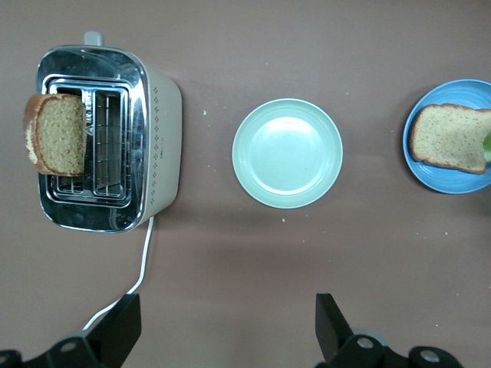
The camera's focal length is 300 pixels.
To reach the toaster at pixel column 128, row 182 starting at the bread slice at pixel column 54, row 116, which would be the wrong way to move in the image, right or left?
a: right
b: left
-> b
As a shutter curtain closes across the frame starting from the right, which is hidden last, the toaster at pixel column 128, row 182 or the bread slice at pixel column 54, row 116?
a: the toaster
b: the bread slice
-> b
